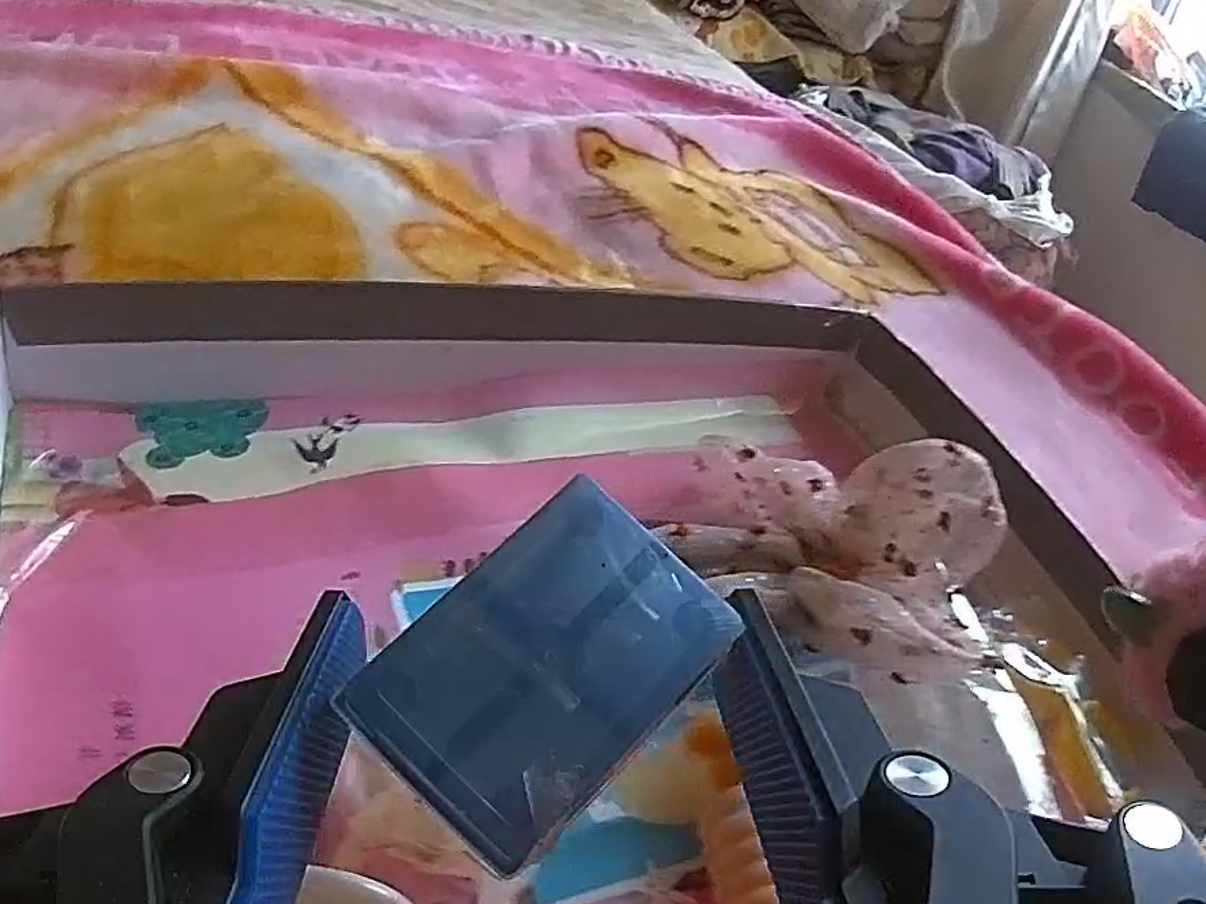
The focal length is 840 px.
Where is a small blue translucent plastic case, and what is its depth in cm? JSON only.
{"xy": [522, 689], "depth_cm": 9.2}
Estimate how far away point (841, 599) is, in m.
0.18
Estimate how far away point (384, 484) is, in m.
0.22
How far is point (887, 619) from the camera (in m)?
0.17
